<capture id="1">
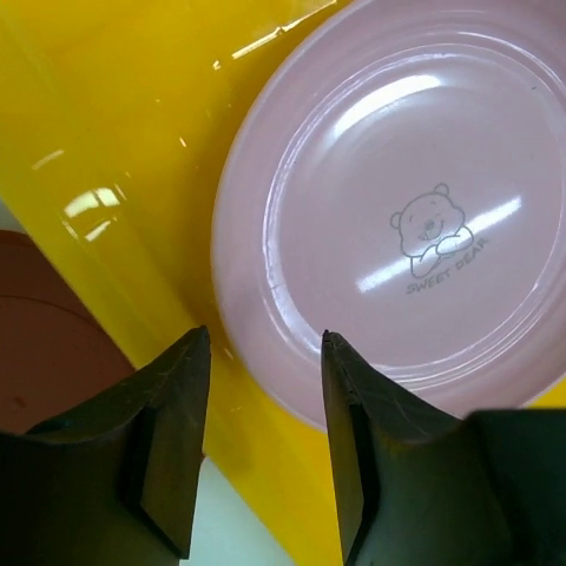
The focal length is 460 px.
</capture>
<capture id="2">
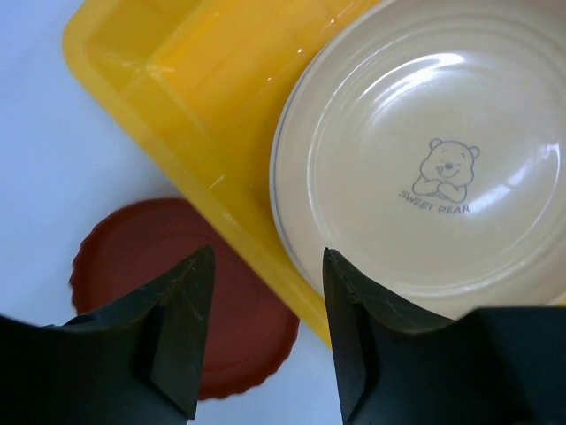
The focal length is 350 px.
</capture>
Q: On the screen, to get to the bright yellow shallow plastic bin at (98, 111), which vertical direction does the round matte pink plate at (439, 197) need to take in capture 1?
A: up
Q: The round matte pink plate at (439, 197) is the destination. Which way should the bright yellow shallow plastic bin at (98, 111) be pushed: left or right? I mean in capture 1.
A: right
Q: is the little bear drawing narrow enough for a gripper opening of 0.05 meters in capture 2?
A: yes
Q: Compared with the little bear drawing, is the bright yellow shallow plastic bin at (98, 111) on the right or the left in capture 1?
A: left
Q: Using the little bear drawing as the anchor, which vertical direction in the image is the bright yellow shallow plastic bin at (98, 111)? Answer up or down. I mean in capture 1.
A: up
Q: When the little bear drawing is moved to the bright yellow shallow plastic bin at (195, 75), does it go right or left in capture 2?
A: left
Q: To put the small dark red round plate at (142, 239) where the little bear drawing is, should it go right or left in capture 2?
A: right
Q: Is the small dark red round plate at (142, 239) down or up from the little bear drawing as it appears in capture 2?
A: down
